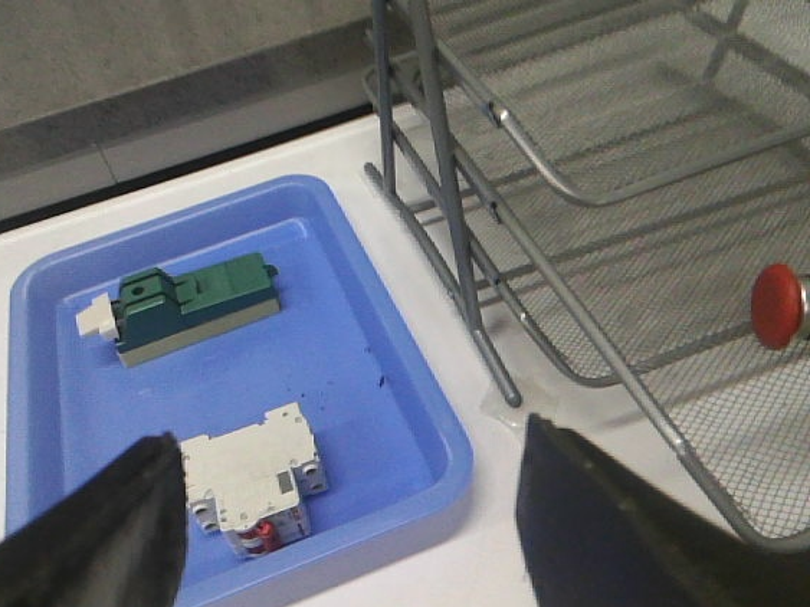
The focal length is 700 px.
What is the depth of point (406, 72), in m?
0.472
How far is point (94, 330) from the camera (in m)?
0.495
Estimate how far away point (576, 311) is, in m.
0.315
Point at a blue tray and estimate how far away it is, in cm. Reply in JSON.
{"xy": [338, 353], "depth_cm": 49.4}
